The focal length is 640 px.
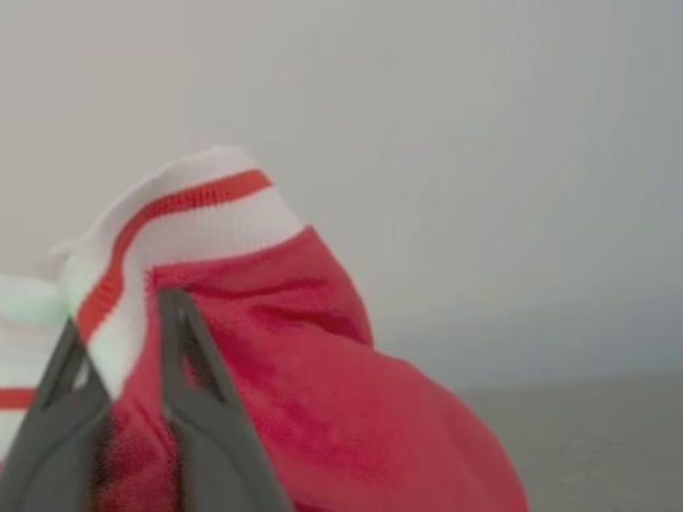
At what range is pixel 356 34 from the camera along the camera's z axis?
0.432 m

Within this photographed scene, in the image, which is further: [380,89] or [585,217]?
[585,217]

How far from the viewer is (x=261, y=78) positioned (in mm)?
434

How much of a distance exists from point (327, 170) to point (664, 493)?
289 millimetres

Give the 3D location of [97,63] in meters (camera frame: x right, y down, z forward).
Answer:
(-0.159, -0.129, 0.397)

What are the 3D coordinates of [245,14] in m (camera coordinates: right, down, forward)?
(-0.059, -0.157, 0.406)

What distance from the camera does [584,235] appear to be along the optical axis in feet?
1.915

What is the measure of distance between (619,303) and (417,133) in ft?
0.865

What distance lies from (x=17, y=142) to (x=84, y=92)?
61mm

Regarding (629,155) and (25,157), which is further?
(629,155)

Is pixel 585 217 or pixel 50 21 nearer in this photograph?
pixel 50 21

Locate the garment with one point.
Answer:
(327, 428)

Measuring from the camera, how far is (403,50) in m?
0.447

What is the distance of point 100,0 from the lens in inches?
14.81

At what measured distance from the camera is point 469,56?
1.508 ft

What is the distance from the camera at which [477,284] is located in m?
0.588

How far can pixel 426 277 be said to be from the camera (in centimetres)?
56.3

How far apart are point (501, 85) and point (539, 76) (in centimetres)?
2.5
